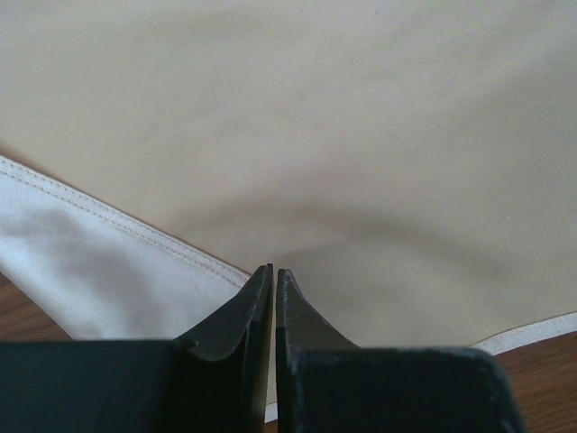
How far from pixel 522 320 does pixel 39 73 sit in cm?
24.7

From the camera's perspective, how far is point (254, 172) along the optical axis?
0.517ft

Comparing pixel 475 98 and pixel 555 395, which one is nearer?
pixel 475 98

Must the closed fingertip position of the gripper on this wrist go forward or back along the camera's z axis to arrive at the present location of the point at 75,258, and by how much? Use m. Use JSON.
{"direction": "forward", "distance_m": 0.023}

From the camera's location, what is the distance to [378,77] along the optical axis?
14.6cm

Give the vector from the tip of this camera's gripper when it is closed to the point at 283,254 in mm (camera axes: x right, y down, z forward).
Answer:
(3, -8, 15)

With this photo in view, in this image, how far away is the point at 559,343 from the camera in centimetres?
16.1

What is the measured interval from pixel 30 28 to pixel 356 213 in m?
0.17

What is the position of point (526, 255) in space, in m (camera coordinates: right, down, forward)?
(0.103, 0.016, 0.155)

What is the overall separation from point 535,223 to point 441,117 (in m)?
0.06

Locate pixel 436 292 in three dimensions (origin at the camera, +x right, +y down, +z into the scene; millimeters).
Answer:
(66, 34, 161)

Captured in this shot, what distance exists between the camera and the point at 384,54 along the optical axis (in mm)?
144

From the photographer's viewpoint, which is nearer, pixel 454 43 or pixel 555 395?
pixel 454 43

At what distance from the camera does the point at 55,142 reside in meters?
0.16

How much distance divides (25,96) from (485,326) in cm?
23.7

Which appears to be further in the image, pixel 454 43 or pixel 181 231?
pixel 181 231

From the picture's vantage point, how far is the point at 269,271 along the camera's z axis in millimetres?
140

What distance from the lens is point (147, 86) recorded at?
154 millimetres

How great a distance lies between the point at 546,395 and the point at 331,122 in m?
0.17

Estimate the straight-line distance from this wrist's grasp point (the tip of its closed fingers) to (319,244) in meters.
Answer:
0.03

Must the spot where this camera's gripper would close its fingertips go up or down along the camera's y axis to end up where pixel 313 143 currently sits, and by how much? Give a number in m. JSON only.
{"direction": "up", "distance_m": 0.057}

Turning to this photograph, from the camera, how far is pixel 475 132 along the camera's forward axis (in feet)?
0.48

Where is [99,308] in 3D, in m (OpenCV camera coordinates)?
(-0.098, 0.045, 0.176)

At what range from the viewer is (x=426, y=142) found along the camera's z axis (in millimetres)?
149

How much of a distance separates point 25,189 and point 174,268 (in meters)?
0.08
